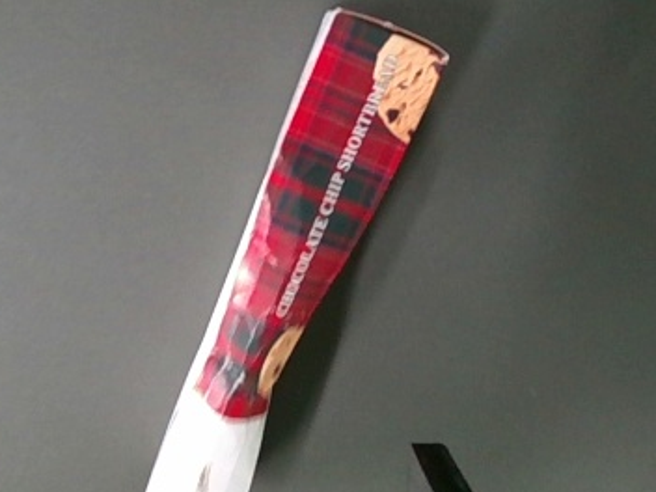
What distance separates point (174, 45) from the camera? Roughly 303 mm.
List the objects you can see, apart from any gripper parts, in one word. Box
Is the box at (287, 304) more remote from the camera than point (133, 295)? No.
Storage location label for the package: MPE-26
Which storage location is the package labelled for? The package is labelled for location MPE-26.
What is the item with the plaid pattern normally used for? It is normally used to hold and protect shortbread biscuits until they are eaten.
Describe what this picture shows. A red tartan package of chocolate chip shortbread with white at its lower end lies on a plain dark grey surface, with a small black shape at the bottom edge of the view.
